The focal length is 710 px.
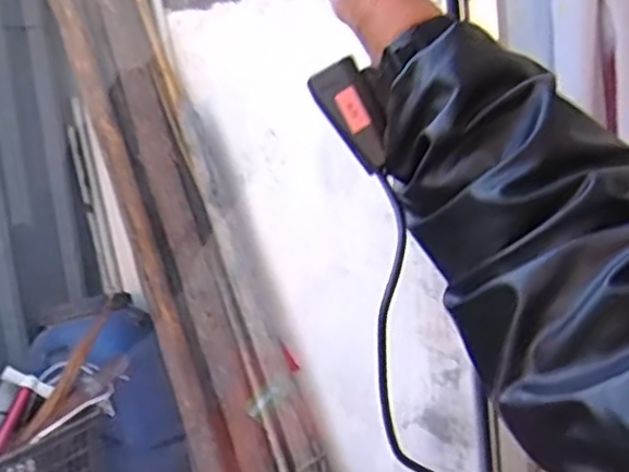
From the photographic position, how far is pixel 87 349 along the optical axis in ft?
6.098

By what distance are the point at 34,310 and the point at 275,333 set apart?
27.82 inches

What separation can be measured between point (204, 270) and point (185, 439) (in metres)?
0.460

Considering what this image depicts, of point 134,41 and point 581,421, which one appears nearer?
point 581,421

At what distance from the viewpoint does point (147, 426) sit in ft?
6.247

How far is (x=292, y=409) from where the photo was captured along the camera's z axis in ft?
6.372

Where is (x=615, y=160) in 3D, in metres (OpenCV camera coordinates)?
(0.151, -0.038, 0.353)

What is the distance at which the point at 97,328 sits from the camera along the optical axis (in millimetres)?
1875

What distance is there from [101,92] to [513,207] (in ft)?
5.627

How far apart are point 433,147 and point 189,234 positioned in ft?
5.354

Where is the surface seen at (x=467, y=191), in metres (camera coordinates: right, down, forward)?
(0.078, -0.023, 0.361)

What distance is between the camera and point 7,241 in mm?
2000

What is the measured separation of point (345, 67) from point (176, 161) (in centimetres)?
158.2

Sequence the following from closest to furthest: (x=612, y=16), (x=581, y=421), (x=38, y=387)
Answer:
1. (x=581, y=421)
2. (x=612, y=16)
3. (x=38, y=387)

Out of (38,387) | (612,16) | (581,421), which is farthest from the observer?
(38,387)

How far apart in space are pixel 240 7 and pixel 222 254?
690 millimetres

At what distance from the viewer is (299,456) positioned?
6.418 ft

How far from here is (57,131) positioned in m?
2.139

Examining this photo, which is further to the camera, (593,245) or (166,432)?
(166,432)

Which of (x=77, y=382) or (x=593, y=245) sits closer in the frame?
(x=593, y=245)

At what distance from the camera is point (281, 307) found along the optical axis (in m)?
1.965

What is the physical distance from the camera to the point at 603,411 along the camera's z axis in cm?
29.1

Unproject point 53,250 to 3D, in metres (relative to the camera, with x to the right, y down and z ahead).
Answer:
(-0.772, 0.039, 2.122)
